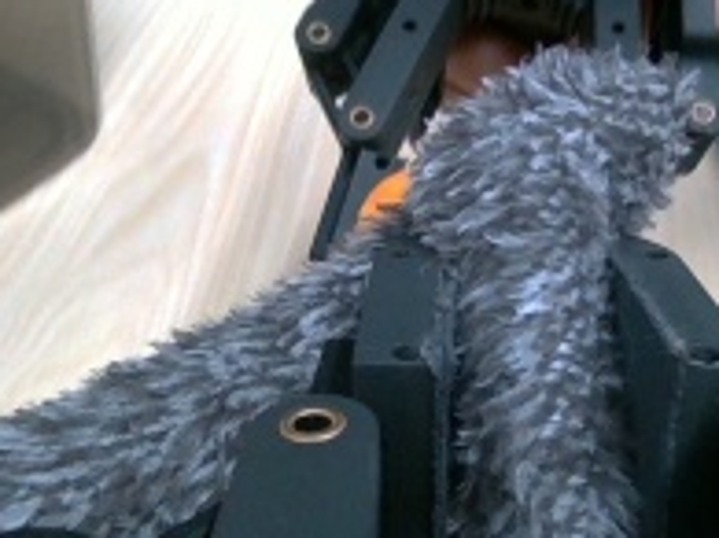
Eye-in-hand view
**Question:** Pick the nearer of the spot at [189, 71] and the spot at [529, 528].
**Answer:** spot at [529, 528]

**Question:** Given 2 inches, is the cloth seen at [536, 355] nearer the camera than that? (Y/N)
**Answer:** N

**Question:** Say the depth of the spot at [156, 31]. Give it in inches.
**Answer:** 16.3

**Question:** Let me know the depth of the spot at [661, 414]. Give it in inches.
**Answer:** 3.0

